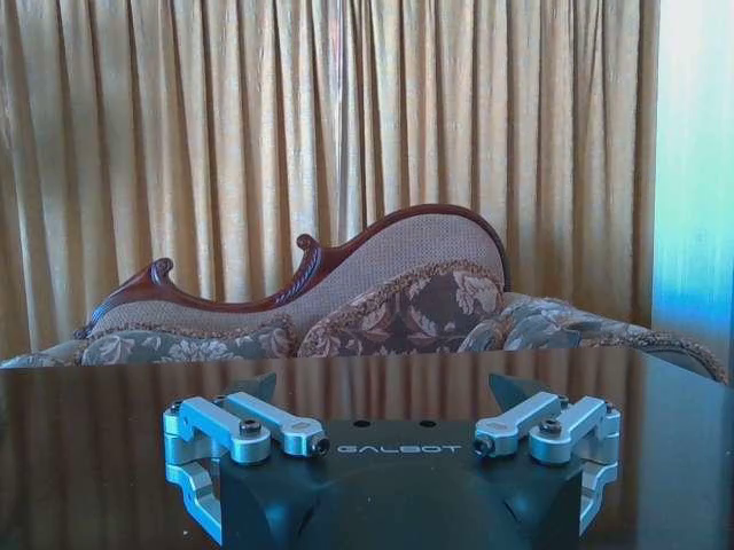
Tell me the distance between the camera and pixel (518,99). I need it in m. Tell me briefly. Its depth is about 2.31 m.
Quick one: depth of pixel (228,49) (m)? Tell me briefly. Maybe 2.17 m.
Compute the depth of pixel (438,185) in camera coordinates. I need it in m. Tell me briefly. Looks like 2.33 m.
Camera distance of pixel (188,68) (m)? Tell me briefly. About 2.17 m.
How far does pixel (565,136) lie from the point of view of this shot (m)? Tell me briefly. Estimated at 2.33 m.
